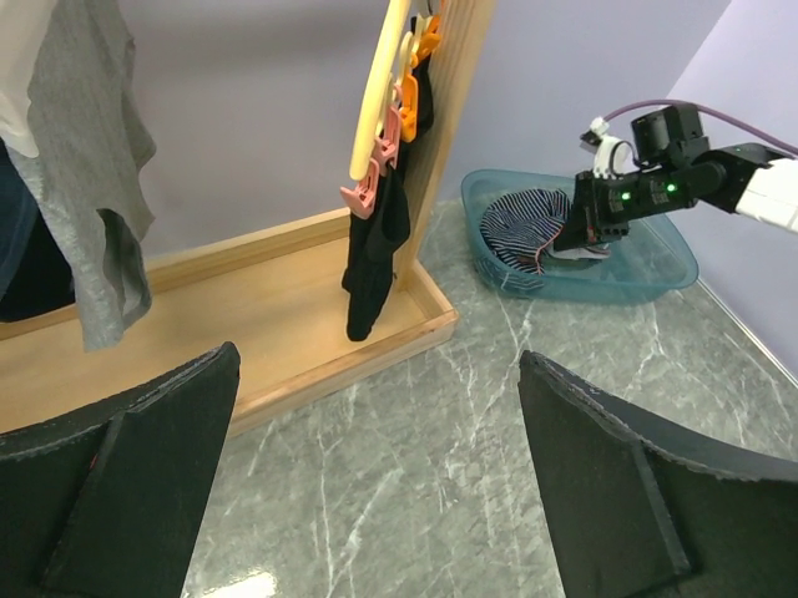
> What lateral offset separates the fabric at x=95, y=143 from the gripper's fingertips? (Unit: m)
Around 0.190 metres left.
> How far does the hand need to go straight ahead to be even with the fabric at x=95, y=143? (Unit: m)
I'd say 0.191 metres.
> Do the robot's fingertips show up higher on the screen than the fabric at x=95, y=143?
No.
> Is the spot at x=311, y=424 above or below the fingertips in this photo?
The spot at x=311, y=424 appears below the fingertips in the photo.
